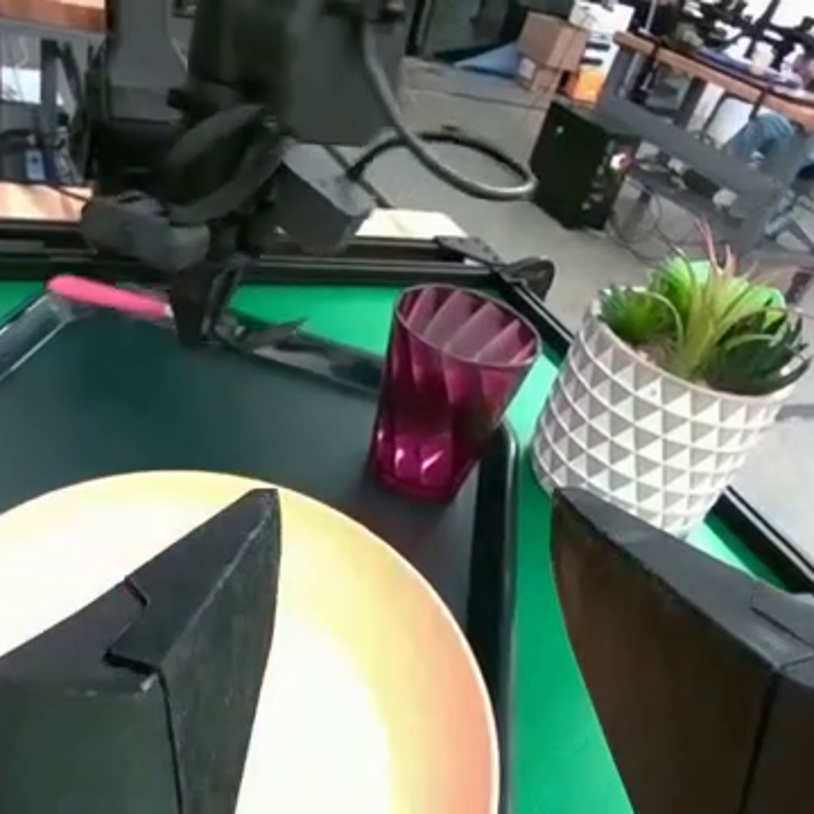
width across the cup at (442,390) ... 7.4 centimeters
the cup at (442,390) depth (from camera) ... 41.5 centimeters
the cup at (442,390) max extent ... 13.6 centimeters
